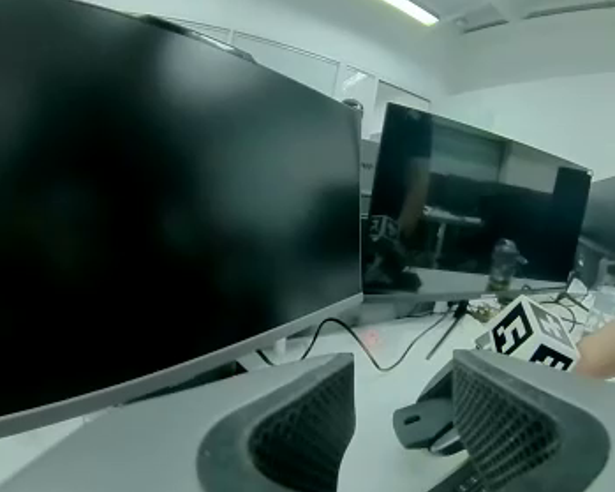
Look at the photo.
The distance from the camera to the point at x=413, y=408 is 29cm.
The camera is separated from the point at x=605, y=261 by 43cm.
The point at x=187, y=57 sits 23cm from the camera.
